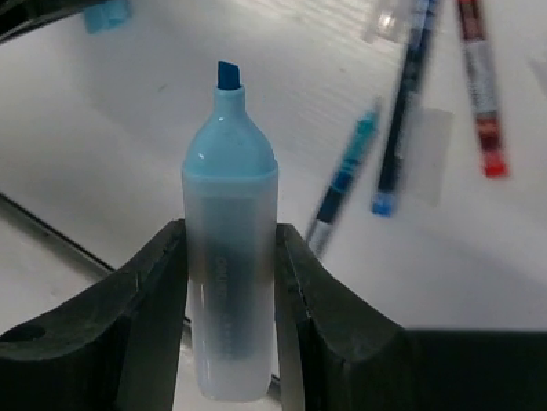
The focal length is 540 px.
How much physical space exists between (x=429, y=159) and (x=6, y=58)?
25.7 centimetres

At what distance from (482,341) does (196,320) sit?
127 mm

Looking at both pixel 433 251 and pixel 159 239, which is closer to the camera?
pixel 159 239

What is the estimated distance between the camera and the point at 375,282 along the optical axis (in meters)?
0.26

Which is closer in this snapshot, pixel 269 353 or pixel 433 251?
pixel 269 353

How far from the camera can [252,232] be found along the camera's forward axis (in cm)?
13.9

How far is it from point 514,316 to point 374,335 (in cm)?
19.5

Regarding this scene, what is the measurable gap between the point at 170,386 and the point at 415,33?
0.608ft

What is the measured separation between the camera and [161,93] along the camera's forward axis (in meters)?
0.29

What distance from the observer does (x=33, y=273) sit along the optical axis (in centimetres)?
33.8

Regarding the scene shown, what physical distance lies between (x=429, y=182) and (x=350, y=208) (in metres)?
0.04

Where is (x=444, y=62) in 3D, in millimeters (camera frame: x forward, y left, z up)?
(236, -75, 63)

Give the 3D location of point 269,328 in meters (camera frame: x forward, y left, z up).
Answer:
(0.157, 0.001, -0.035)

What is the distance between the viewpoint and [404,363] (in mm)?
35

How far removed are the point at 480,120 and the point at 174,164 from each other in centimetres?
15.5

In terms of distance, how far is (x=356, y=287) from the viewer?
26.8 centimetres

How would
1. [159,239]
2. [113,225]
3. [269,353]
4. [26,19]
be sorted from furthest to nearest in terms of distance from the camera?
1. [113,225]
2. [26,19]
3. [269,353]
4. [159,239]

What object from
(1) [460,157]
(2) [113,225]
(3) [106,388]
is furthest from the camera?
(2) [113,225]

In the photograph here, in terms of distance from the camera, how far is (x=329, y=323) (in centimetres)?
8.3

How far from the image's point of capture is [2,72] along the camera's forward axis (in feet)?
1.06

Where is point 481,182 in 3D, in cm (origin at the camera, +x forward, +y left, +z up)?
(24.0, -9.1, 1.0)

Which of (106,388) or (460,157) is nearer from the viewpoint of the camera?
(106,388)

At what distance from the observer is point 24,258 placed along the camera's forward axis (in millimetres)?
339
